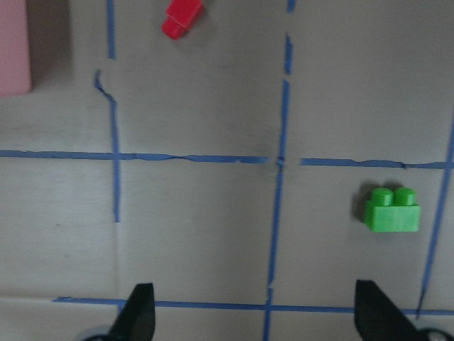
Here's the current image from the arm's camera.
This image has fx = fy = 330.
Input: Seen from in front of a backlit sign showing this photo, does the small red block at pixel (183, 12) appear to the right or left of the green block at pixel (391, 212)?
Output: Left.
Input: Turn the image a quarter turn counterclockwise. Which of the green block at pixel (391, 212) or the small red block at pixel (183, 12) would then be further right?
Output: The green block.
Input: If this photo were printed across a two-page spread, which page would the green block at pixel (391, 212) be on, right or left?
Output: Right.
